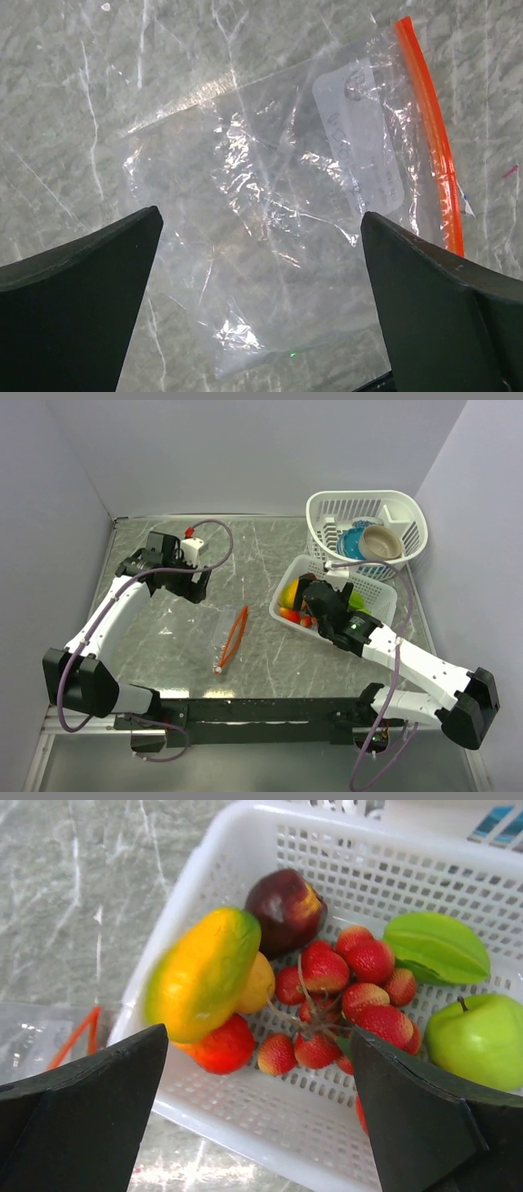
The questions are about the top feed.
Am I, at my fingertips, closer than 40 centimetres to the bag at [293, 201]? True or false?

True.

